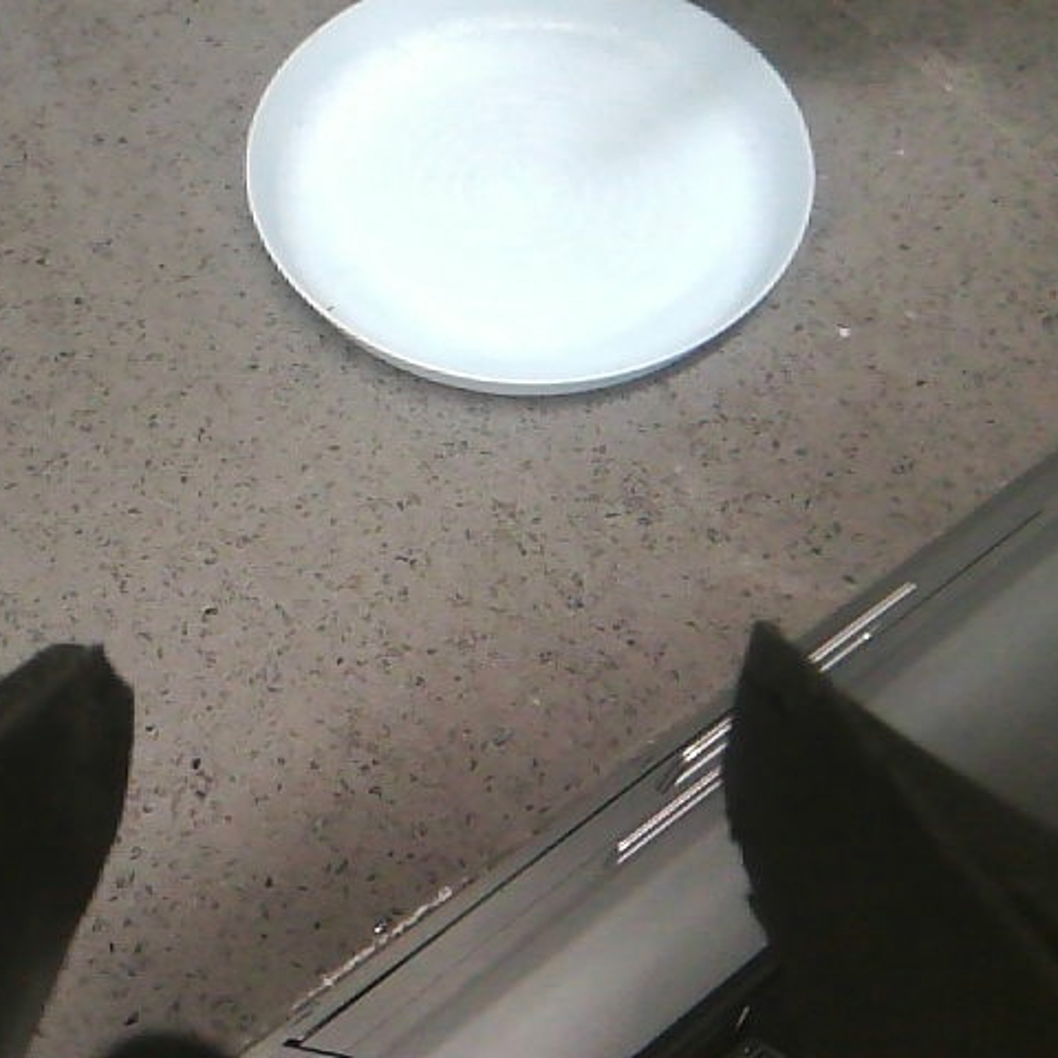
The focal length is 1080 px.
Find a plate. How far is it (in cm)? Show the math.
Pixel: (527, 197)
Edges: (250, 197), (812, 197)
Size in pixels = 812 - 250 = 562 px
Actual size ~ 18.0 cm
Distance = focal length * actual size / size in pixels = 1080 * 18.0 / 562 = 34.6 cm
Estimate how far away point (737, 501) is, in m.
0.314
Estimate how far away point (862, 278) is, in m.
0.351
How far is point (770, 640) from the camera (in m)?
0.108
